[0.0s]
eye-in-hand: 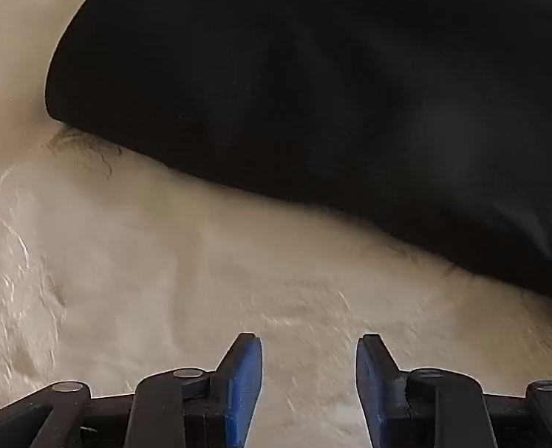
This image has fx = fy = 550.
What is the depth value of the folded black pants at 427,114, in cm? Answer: 23.9
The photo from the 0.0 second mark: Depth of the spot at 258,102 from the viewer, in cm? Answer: 24.3
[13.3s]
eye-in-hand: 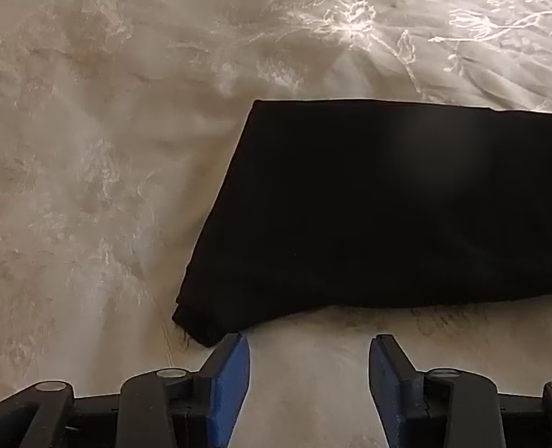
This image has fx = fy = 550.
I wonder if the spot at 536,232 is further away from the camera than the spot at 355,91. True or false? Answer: false
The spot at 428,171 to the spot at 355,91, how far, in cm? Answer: 12.1
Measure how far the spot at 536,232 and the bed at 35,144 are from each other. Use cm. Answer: 43.8
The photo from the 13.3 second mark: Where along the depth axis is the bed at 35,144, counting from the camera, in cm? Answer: 48.4
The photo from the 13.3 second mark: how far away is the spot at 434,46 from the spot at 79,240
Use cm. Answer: 36.5
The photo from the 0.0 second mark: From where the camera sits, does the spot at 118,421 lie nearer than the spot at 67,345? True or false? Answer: true
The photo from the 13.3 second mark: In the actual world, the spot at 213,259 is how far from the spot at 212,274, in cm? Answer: 1.3
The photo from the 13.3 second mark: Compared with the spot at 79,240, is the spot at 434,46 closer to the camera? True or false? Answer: false
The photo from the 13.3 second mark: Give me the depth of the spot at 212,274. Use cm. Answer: 36.9
